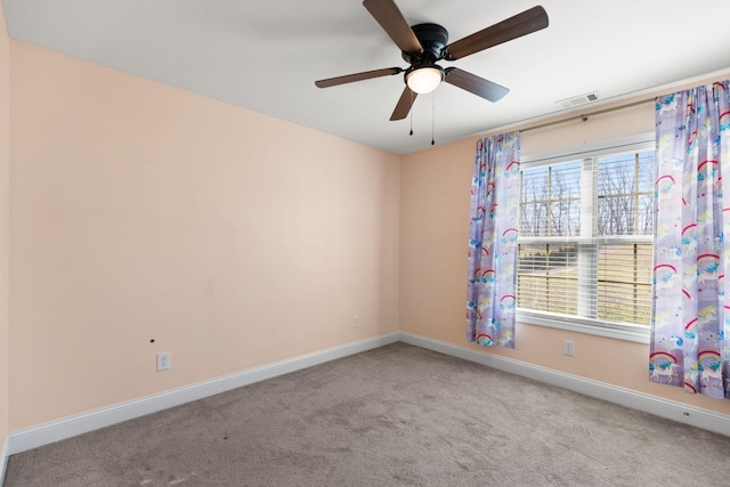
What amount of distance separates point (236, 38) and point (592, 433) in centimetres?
332

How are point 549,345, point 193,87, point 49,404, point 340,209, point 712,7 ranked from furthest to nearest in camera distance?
point 340,209 > point 549,345 > point 193,87 > point 49,404 > point 712,7

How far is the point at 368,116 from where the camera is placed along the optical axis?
3.14 metres

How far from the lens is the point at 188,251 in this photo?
267 cm

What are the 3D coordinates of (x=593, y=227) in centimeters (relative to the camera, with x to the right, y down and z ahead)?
(193, -13, 287)

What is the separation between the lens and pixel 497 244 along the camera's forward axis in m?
3.30

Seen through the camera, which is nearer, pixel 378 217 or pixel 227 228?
pixel 227 228

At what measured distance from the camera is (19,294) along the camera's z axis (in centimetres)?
200

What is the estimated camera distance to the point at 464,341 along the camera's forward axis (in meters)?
3.71

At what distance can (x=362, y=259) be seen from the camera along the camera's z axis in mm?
4035

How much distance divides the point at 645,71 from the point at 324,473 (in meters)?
3.23

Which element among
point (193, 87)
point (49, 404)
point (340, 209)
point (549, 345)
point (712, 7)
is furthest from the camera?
point (340, 209)

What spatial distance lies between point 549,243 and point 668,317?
101cm

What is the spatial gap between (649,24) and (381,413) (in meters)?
2.87

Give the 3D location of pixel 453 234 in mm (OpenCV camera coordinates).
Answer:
(999, -103, 3834)

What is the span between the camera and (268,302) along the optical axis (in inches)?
124

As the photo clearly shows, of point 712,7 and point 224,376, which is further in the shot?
point 224,376

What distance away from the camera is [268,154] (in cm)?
315

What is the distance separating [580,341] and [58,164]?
160 inches

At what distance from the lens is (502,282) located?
3.27 metres

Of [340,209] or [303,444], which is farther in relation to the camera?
[340,209]

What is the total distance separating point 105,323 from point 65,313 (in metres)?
0.22

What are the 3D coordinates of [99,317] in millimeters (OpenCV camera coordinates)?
(-1772, 495, 2266)
